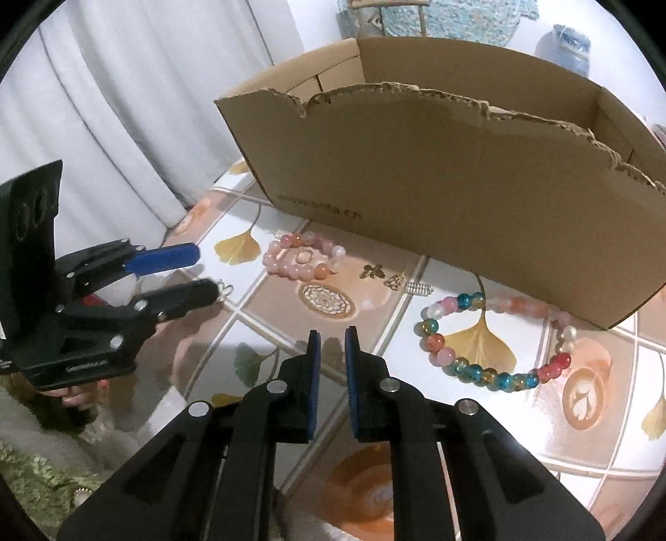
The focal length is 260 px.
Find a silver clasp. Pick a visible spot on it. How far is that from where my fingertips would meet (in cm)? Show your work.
Where the fingertips would meet: pixel (332, 344), depth ~ 12.9 cm
Silver clasp: pixel (418, 288), depth ~ 15.5 cm
Ahead = object depth - fingertip depth = 15.5 - 12.9 = 2.6 cm
Right of the fingertips ~ 5.5 cm
Down from the fingertips ~ -2.7 cm
Total distance = sqrt(ahead**2 + right**2 + down**2) = sqrt(2.6**2 + 5.5**2 + (-2.7)**2) = 6.7 cm
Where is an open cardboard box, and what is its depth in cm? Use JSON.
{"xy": [458, 175], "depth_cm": 9.9}
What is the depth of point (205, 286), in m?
0.143
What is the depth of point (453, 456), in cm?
5.5
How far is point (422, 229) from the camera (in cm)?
14.6
